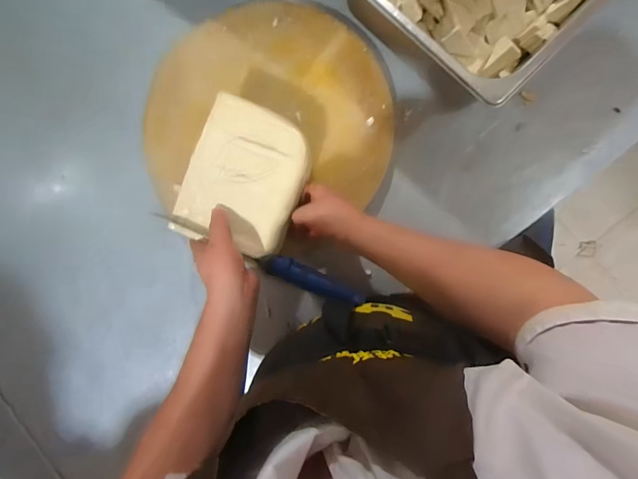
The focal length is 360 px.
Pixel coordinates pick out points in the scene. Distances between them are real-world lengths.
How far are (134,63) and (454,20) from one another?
475 mm

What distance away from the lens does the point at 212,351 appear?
15.59 inches

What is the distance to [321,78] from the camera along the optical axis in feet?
1.799

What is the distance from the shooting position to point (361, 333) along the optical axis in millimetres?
351

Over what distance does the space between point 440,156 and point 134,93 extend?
0.501 m

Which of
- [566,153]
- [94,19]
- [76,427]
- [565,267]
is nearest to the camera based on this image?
[94,19]

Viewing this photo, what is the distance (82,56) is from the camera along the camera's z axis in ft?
1.587

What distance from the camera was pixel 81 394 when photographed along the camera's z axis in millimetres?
622

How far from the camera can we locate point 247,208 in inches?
18.88

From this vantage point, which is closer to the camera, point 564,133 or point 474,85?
point 474,85

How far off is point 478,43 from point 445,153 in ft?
0.501

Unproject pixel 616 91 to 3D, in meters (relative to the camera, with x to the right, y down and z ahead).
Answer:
(0.438, -0.219, 0.530)

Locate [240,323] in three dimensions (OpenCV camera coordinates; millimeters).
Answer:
(-91, 97, 416)

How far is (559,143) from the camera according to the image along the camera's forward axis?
0.537m

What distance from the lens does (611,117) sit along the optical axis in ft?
1.738

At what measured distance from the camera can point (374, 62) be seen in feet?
1.779

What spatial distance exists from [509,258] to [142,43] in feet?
1.989

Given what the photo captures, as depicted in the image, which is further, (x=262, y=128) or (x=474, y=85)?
(x=262, y=128)

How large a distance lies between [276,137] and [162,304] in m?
0.373

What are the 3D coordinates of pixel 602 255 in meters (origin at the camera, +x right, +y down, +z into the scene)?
(0.969, 0.056, 1.228)

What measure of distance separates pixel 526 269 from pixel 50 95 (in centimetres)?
63.1

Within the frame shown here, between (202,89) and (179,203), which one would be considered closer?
(179,203)

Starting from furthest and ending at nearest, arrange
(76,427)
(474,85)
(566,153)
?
(76,427) > (566,153) > (474,85)
